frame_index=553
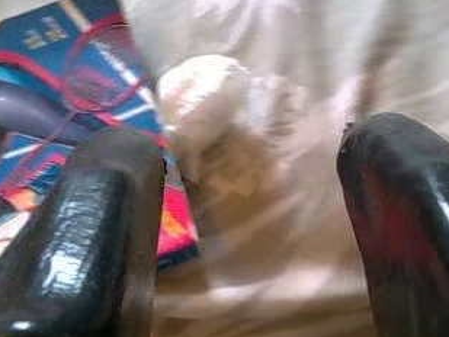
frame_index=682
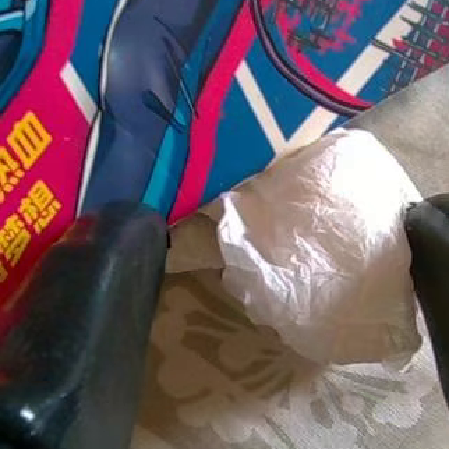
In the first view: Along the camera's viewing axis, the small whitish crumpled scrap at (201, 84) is 25.3 centimetres out.
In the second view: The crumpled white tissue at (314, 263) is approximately 3.3 centimetres in width.
